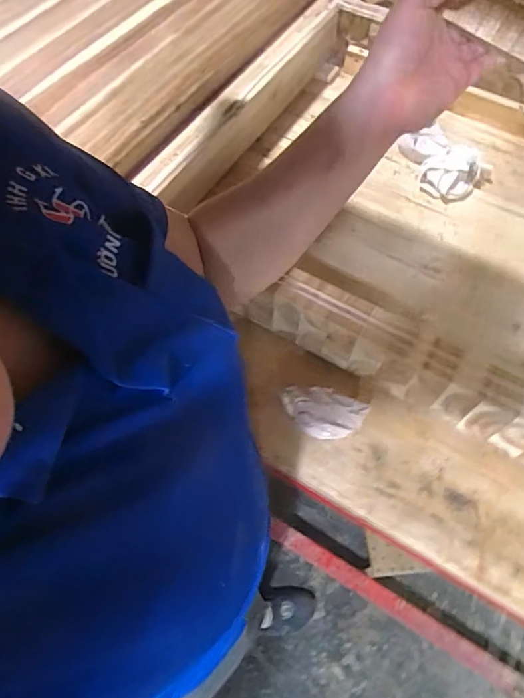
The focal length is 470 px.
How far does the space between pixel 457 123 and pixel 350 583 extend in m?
1.088

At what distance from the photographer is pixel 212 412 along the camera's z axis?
0.292 m

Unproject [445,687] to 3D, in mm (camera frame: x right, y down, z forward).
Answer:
(459, 846, 1183)

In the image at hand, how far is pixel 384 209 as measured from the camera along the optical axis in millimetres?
821

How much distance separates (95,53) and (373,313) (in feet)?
2.113

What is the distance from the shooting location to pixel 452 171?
813 mm

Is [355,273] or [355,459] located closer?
[355,459]

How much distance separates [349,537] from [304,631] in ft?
0.855

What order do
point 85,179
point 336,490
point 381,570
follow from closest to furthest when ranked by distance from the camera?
1. point 85,179
2. point 336,490
3. point 381,570

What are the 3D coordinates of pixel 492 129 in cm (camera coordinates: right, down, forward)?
(44.6, -42.5, 91.7)

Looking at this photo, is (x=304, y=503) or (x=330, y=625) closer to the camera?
(x=330, y=625)

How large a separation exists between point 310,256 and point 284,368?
21.7cm

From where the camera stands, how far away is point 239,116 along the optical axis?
2.477ft

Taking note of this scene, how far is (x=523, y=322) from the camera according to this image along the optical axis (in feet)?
2.353

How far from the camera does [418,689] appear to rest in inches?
46.31

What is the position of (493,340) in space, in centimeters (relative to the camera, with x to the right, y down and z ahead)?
(34.3, -1.2, 70.1)

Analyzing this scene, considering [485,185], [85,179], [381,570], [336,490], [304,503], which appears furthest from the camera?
[304,503]

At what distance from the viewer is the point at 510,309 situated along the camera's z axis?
72.6 centimetres

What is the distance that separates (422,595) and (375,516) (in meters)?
0.878

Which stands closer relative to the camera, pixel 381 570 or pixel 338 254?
pixel 338 254

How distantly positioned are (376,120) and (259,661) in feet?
4.243

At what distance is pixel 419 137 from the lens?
0.872 m

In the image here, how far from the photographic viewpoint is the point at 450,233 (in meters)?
0.796
